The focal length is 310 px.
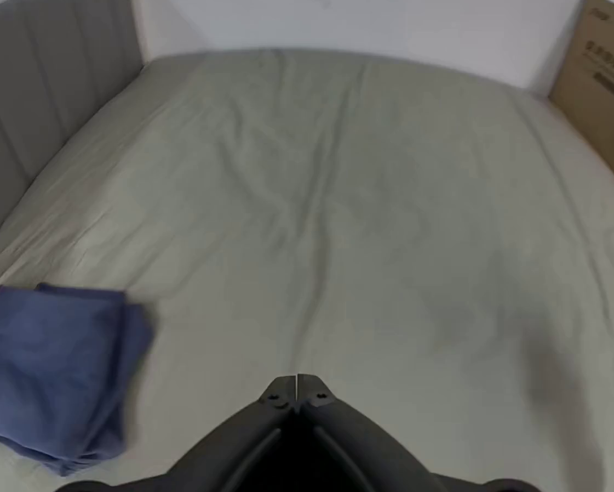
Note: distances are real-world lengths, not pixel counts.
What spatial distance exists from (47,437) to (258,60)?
0.91 metres

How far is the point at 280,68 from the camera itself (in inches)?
28.38

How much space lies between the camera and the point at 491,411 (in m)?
0.25

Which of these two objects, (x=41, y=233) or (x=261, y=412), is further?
(x=41, y=233)

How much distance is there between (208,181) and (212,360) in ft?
0.85

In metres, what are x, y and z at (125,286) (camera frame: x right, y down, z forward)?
(-0.207, 0.045, 0.314)

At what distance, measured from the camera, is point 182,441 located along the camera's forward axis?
8.69 inches

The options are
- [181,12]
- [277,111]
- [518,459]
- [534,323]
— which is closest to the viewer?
[518,459]

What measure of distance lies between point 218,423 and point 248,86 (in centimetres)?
66.0

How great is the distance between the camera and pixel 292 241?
1.202ft

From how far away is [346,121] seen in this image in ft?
1.82

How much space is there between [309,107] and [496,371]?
546 millimetres

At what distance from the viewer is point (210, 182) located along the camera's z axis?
42.6 cm

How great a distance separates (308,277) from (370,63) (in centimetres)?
75.6

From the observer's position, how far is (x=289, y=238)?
36.9 cm

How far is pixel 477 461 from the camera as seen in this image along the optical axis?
21.9 centimetres

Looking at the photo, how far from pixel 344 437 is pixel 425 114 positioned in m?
0.68

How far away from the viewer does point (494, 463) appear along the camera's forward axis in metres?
0.22

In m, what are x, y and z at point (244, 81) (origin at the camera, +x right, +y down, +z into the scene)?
(-0.144, -0.388, 0.660)

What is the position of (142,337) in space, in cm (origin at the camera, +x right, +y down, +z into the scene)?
(-16.5, 9.1, 27.6)

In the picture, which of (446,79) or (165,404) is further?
(446,79)

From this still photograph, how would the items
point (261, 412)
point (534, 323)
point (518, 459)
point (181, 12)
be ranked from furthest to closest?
point (181, 12) > point (534, 323) > point (518, 459) > point (261, 412)

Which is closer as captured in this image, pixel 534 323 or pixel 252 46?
pixel 534 323
